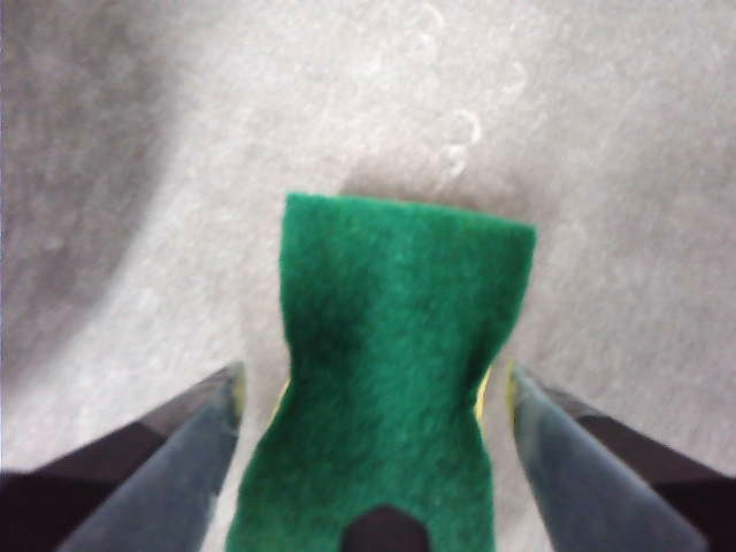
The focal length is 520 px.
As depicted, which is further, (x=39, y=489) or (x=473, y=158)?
(x=473, y=158)

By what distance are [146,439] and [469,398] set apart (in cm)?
7.8

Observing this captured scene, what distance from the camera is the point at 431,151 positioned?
0.17 m

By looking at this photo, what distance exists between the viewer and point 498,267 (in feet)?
0.44

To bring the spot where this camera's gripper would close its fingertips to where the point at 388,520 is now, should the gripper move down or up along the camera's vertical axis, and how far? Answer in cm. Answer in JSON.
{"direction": "down", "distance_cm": 3.3}

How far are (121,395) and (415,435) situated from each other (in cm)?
9.9

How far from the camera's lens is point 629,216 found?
0.17m

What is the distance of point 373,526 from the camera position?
123 millimetres

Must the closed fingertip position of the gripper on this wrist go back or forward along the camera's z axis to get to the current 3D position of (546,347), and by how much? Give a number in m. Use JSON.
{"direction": "forward", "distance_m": 0.027}

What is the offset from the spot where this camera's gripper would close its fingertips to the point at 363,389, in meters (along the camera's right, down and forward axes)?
(-0.003, 0.003, -0.004)

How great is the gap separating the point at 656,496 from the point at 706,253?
11.3 centimetres

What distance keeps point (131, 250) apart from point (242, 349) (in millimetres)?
50

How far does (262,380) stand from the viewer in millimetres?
165

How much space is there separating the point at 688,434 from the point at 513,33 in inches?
5.45

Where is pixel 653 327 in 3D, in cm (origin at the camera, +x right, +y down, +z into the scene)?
(8.5, 1.6, 16.0)

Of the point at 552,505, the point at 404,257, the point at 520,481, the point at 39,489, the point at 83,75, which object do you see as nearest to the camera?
the point at 39,489

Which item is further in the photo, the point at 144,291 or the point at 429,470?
the point at 144,291

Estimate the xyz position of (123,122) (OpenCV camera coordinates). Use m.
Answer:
(-0.087, -0.052, 0.179)

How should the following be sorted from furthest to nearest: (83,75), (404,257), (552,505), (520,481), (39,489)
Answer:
(83,75)
(520,481)
(404,257)
(552,505)
(39,489)

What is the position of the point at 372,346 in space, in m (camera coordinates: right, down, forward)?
(-0.001, 0.018, 0.130)

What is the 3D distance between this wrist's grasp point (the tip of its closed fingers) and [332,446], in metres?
0.02

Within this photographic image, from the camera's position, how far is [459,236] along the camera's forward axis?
133 millimetres

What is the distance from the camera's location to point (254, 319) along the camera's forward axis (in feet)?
0.55

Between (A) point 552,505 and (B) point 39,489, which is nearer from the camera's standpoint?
(B) point 39,489

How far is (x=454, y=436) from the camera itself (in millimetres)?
130

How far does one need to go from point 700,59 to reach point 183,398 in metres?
0.19

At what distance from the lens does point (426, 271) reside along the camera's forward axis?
5.16 inches
